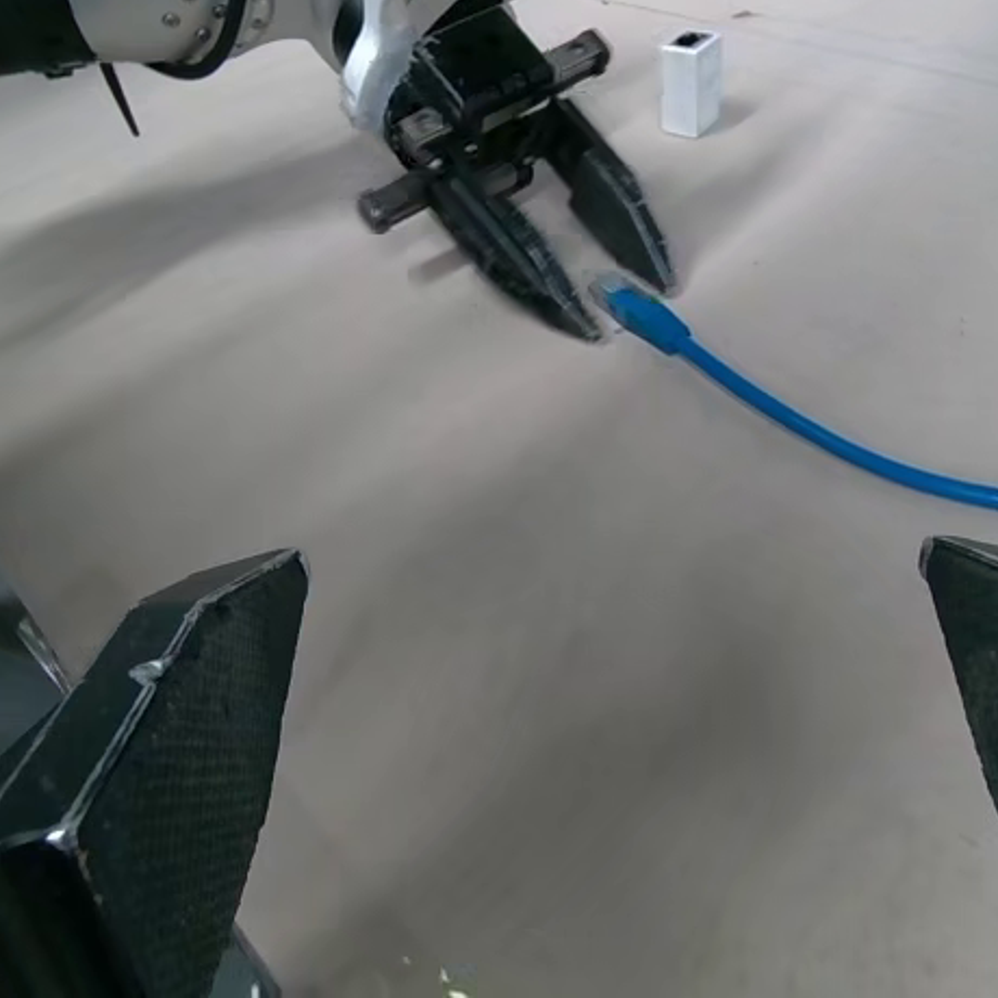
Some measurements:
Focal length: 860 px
Depth of the white coupler at (693, 85) from the viewer? Roughly is fine.
About 32cm
Would you mind estimating how wide the white coupler at (693, 85) is? Roughly is fine.
About 2cm
Figure out the length of the white coupler at (693, 85). Roughly is fine.
About 4cm
